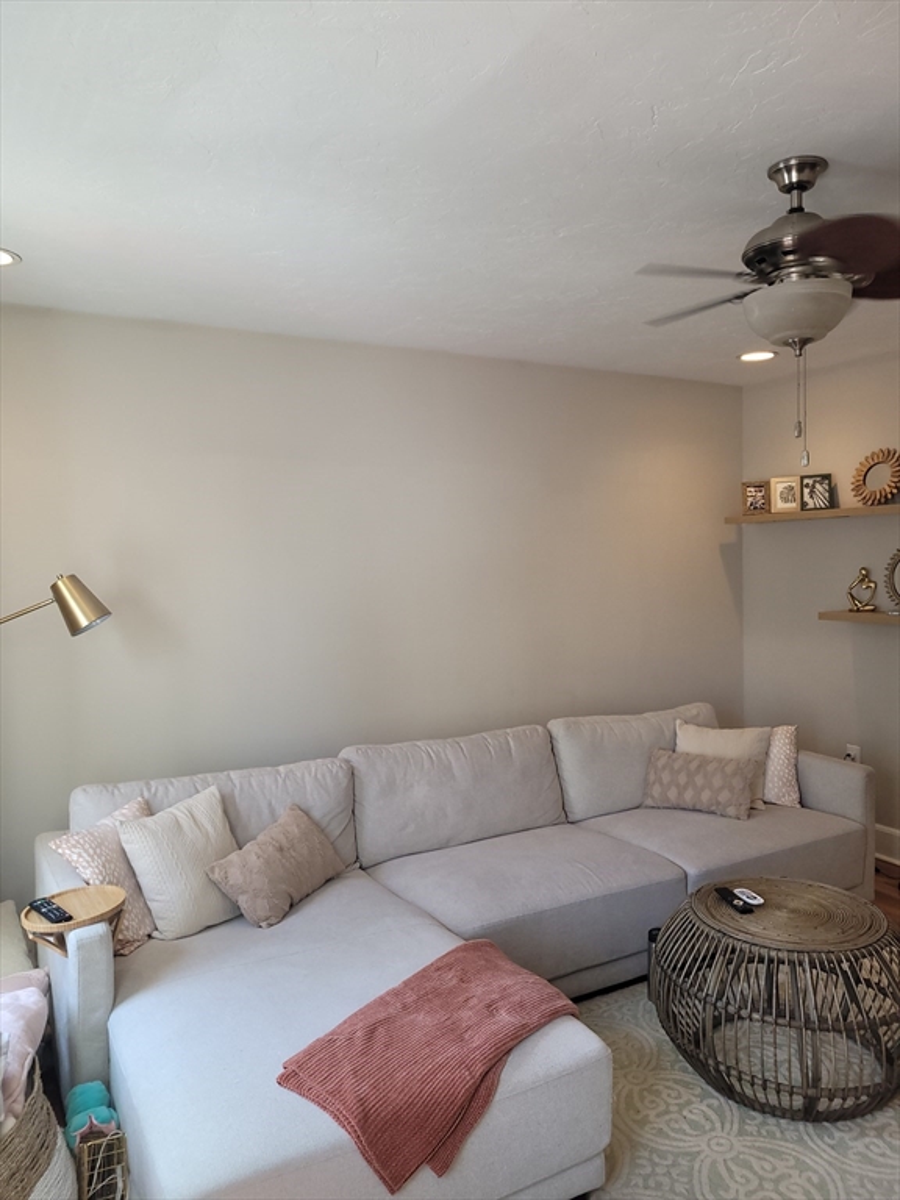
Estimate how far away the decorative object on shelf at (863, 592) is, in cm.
435.0
